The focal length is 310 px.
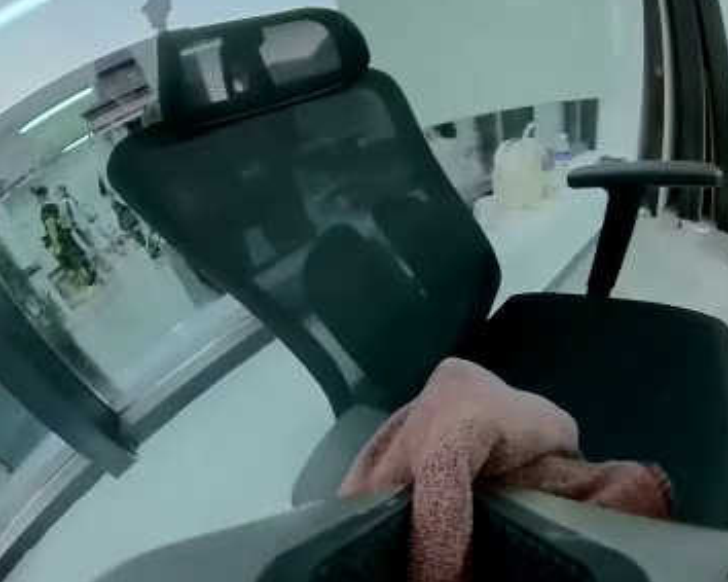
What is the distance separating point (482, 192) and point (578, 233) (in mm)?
475

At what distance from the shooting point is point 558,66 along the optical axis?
999mm

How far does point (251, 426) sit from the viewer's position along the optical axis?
2.040 feet

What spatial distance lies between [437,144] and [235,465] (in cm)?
125.7

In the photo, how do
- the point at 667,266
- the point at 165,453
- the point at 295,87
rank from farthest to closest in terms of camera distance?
the point at 667,266
the point at 165,453
the point at 295,87

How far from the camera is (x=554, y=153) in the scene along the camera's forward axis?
111.3 centimetres

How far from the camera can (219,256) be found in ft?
1.309

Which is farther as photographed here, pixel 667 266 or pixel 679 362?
pixel 667 266

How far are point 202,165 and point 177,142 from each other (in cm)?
4.7

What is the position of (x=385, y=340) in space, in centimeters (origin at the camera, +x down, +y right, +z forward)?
(7.5, 3.2, 47.2)

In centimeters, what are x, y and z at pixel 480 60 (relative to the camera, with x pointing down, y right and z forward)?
(-71.5, 31.1, 80.8)

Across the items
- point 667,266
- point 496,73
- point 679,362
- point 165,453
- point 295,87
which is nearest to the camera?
point 679,362

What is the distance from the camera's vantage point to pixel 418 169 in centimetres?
57.3

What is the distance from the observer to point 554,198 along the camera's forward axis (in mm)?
1121

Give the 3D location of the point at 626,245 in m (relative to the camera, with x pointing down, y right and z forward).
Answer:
(-0.098, 0.460, 0.435)

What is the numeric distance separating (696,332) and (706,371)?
86mm

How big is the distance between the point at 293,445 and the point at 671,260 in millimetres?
1804

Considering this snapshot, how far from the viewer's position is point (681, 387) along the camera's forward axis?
294 millimetres

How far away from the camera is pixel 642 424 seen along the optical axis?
0.292 meters

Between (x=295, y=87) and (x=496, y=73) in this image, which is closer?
(x=295, y=87)

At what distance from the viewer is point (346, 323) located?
0.449m

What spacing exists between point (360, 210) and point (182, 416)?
64.4cm
